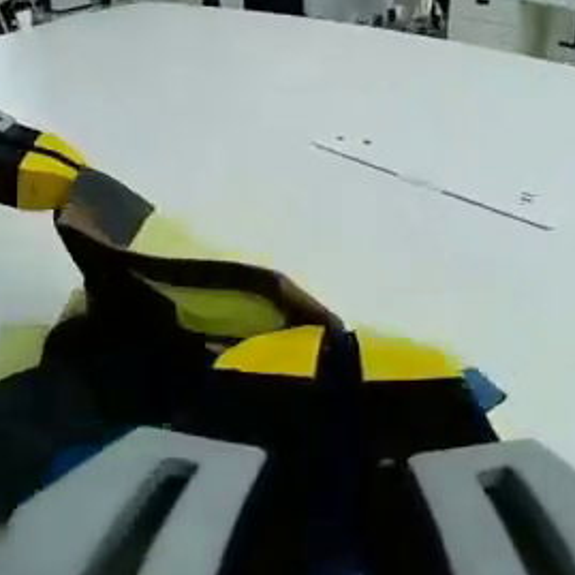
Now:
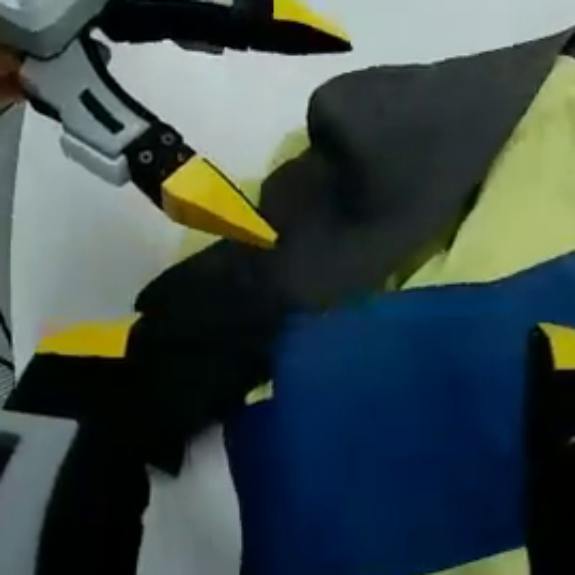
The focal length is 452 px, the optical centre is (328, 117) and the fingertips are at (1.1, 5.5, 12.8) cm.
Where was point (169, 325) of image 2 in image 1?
out of view
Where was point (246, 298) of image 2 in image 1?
[34, 421]
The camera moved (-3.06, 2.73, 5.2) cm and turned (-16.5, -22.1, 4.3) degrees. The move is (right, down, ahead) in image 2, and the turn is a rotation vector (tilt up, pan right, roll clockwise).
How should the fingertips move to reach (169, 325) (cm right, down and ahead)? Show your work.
Match in image 1: out of view, so can't triangulate
Depth ≈ 20.2 cm
Right of the camera ≈ -8.1 cm
Down from the camera ≈ 10.6 cm
Offset = (right, down, depth) - fingertips = (-8.1, 10.6, 20.2) - (1.1, 5.5, 12.8) = (-9.2, 5.1, 7.4) cm
Would closing now pinch that exact spot? no
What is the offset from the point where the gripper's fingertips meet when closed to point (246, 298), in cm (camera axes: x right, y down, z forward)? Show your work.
Match in image 1: (34, 421)
Lens distortion: too large to triangulate
Depth ≈ 20.5 cm
Right of the camera ≈ -4.0 cm
Down from the camera ≈ 8.8 cm
Offset = (right, down, depth) - fingertips = (-4.0, 8.8, 20.5) - (1.1, 5.5, 12.8) = (-5.1, 3.3, 7.7) cm
Would closing now pinch that exact spot? no
